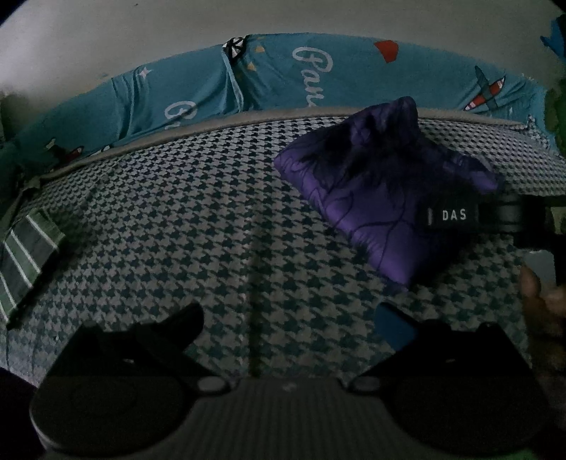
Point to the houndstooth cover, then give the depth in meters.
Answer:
[177, 212], 0.335 meters

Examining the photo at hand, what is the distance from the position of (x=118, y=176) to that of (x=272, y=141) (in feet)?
0.99

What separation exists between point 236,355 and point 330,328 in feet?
0.28

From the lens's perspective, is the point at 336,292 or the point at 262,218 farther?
the point at 262,218

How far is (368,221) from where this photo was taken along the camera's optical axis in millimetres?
242

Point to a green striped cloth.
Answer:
(25,255)

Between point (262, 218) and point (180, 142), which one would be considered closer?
point (262, 218)

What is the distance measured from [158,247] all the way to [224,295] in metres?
0.12

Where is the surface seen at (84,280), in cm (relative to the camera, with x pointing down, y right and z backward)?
(5.4, -27.3, -26.7)

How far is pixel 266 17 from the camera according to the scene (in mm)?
429

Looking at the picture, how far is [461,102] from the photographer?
1.573 ft

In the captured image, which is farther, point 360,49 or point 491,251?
point 360,49

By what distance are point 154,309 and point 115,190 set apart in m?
0.28

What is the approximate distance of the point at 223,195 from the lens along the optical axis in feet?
1.14

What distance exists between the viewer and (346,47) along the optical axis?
16.73 inches

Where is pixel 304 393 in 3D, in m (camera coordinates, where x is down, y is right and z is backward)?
(0.038, 0.004, -0.056)

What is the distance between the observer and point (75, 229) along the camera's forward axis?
0.34m

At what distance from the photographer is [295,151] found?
31.1cm

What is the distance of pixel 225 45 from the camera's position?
414mm
